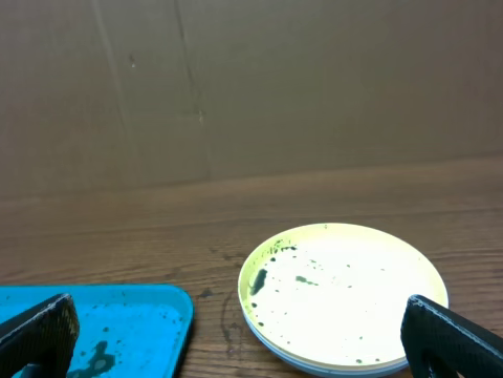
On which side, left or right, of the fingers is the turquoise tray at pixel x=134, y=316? left
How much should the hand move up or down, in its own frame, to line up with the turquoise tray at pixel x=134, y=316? 0.198 metres down
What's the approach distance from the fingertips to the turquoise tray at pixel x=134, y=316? about 0.193 metres
